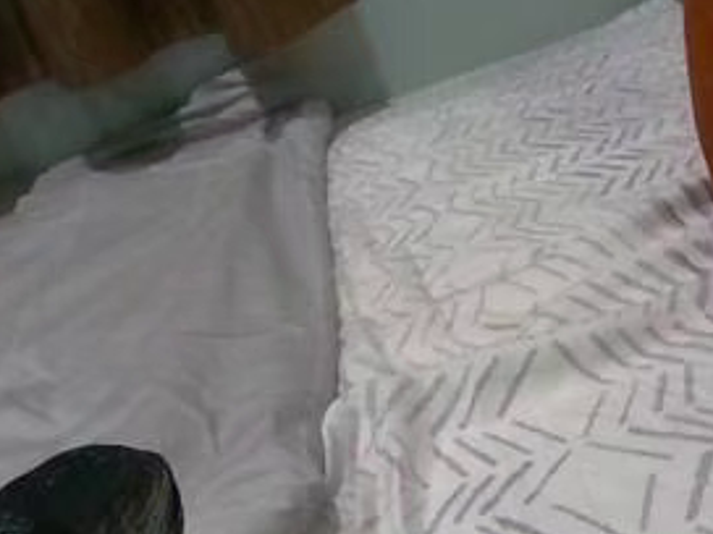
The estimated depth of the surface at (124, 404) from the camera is 59 cm.
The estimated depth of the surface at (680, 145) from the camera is 72 cm.
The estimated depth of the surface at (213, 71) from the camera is 106 cm.
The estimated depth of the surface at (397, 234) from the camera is 75 cm.
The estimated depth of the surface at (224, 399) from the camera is 55 cm.
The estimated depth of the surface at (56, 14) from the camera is 94 cm.
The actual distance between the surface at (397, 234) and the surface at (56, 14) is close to 39 cm.
